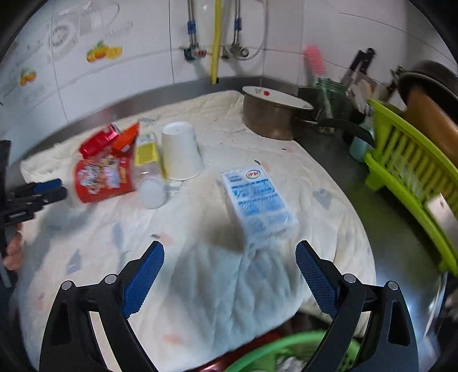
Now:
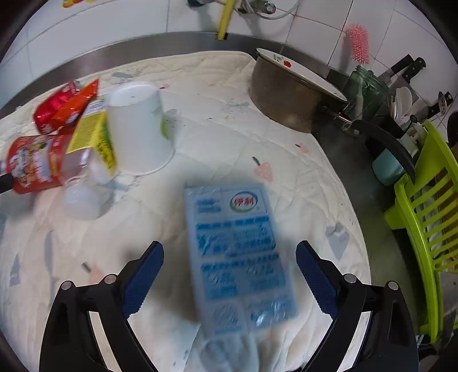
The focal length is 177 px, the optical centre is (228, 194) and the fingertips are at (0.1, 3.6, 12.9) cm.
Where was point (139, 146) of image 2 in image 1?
[185, 159]
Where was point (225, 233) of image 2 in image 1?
[246, 188]
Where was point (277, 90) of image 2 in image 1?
[262, 115]
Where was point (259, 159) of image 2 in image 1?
[259, 160]
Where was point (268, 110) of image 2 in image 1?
[258, 130]
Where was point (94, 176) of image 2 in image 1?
[157, 180]
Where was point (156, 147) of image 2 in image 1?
[194, 161]
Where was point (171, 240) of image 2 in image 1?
[214, 208]
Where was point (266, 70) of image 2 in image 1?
[251, 102]
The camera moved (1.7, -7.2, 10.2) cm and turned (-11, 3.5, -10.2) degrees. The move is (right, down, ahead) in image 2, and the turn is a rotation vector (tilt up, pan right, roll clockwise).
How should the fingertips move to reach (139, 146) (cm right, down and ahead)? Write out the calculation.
Match in image 1: (185, 159)
Lens distortion: too large to triangulate
Estimated depth ≈ 14.8 cm
Right of the camera ≈ -8.4 cm
Down from the camera ≈ -4.6 cm
Offset = (right, down, depth) - fingertips = (-8.4, -4.6, 14.8) - (0.1, 3.6, 12.9) = (-8.5, -8.2, 1.9) cm
Would closing now pinch that exact spot? no
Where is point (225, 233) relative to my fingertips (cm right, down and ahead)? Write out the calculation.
Match in image 1: (246, 188)
Lens distortion: small
With the camera's turn undone = (246, 188) rotated by (11, -3.5, 10.2) degrees = (239, 156)
Disparity in y = 156 - 233 = -77 px
Pixels from centre = 156 - 194 = -38 px
Depth = (focal length * move down - pixels from centre * move ahead) / disparity = (177 * (-7.2) - (-38) * 10.2) / (-77) = (-1274.4 - (-387.6)) / (-77) = -886.8 / (-77) = 11.5 cm
Right of the camera = (x - centre x) * depth / focal length = (225 - 228) * 11.5 / 177 = -0.2 cm
Down from the camera = (y - centre y) * depth / focal length = (233 - 194) * 11.5 / 177 = 2.5 cm
Offset = (right, down, depth) - fingertips = (-0.2, 2.5, 11.5) - (0.1, 3.6, 12.9) = (-0.3, -1.1, -1.4) cm
Would closing now pinch that exact spot? maybe
